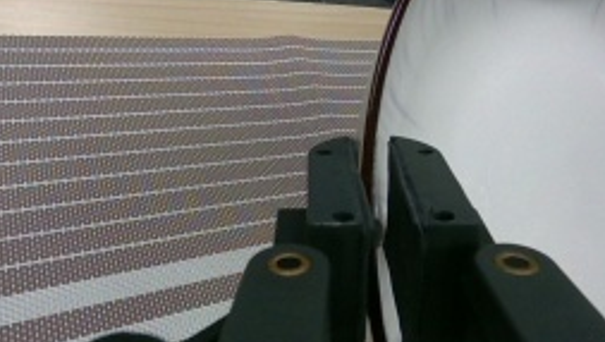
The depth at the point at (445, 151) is 156 millimetres.
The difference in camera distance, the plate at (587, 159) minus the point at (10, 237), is -38 millimetres.
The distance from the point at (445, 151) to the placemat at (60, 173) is 178 millimetres.
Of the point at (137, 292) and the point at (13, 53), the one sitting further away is the point at (13, 53).
